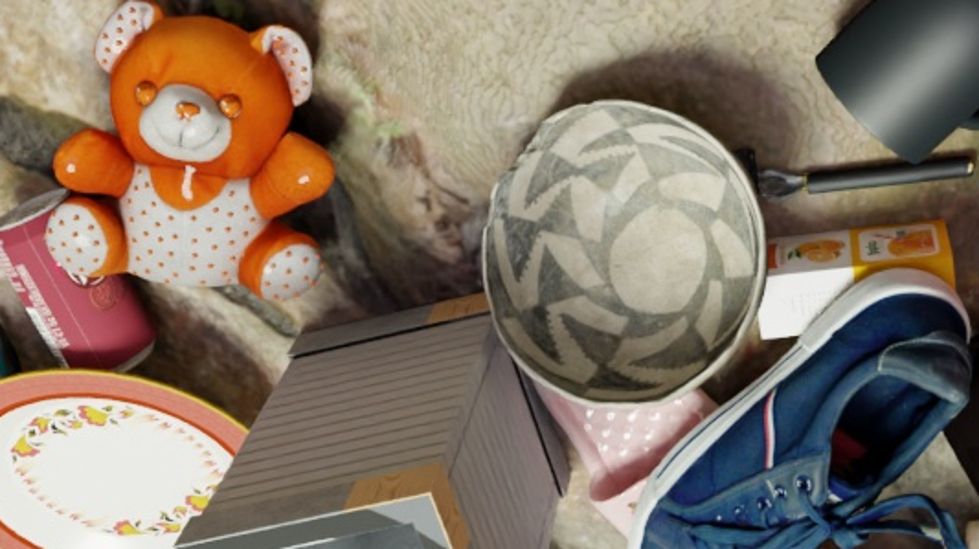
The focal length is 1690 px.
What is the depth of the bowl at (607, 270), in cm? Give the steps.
Edge pixels: (623, 100), (623, 405)
Actual size: about 18.0 cm
Size in pixels = 405 - 100 = 305 px
Distance from the camera = focal length * actual size / size in pixels = 1690 * 18.0 / 305 = 99.7 cm
